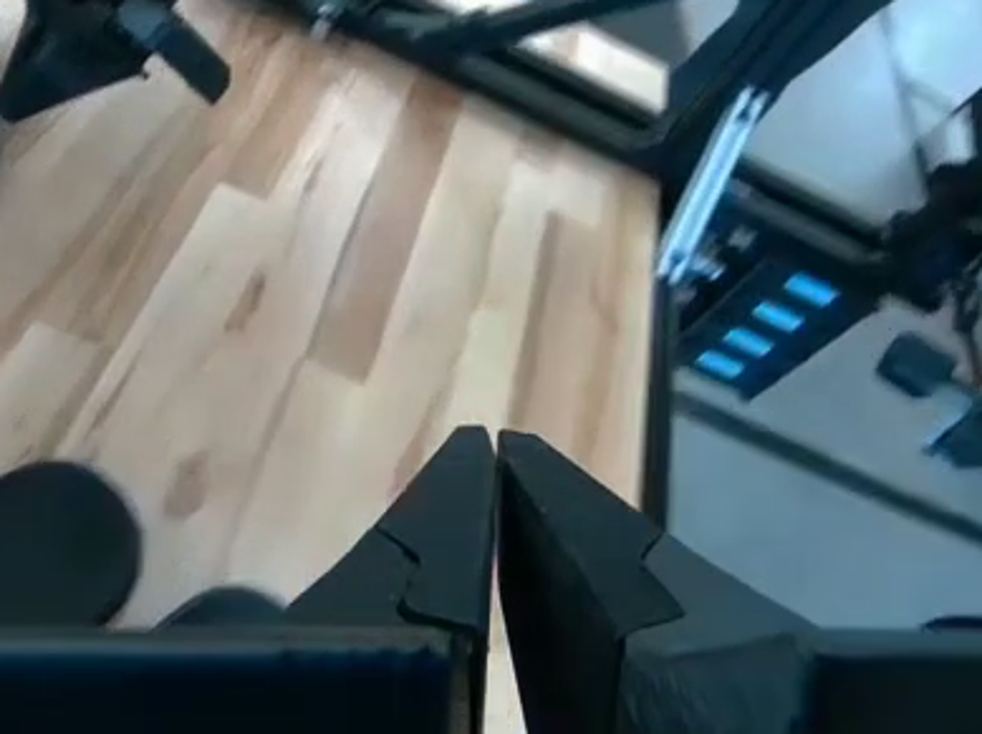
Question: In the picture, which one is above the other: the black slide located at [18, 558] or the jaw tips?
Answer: The jaw tips

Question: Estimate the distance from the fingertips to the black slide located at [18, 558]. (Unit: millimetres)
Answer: About 298 mm

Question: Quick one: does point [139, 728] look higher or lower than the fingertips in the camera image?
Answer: Lower

